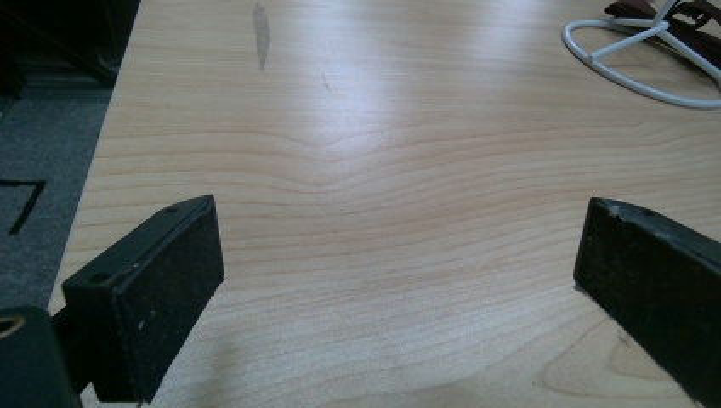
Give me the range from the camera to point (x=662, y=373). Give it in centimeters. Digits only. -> 13.4
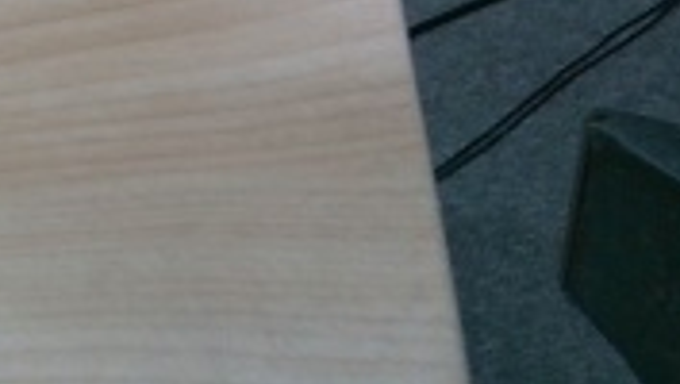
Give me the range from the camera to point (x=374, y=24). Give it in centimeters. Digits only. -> 15.7
